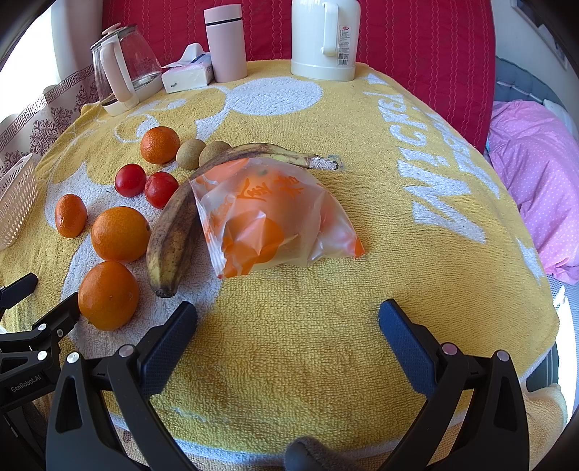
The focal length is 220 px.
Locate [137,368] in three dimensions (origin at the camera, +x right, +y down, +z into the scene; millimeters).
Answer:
(-53, 46, 55)

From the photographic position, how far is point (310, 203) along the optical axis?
4.11 inches

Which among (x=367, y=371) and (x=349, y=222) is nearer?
(x=367, y=371)

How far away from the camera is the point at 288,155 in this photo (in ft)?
0.420

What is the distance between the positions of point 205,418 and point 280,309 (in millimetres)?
68

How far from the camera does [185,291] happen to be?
0.374ft

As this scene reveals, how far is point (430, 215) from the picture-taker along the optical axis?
0.462ft

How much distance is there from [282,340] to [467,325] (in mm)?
110

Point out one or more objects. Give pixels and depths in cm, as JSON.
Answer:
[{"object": "spotted banana", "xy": [173, 238], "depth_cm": 10.5}, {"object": "bagged orange", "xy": [274, 217], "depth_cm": 8.8}]

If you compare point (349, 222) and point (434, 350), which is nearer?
point (434, 350)

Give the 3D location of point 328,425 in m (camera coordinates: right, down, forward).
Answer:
(0.018, 0.082, 0.072)

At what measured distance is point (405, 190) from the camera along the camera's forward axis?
155mm

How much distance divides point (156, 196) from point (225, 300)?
8.9cm

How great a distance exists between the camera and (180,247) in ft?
0.347

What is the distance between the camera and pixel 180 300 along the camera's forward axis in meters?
0.110

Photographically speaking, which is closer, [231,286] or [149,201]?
[231,286]

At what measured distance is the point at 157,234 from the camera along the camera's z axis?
106 mm

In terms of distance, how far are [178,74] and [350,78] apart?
31.7cm
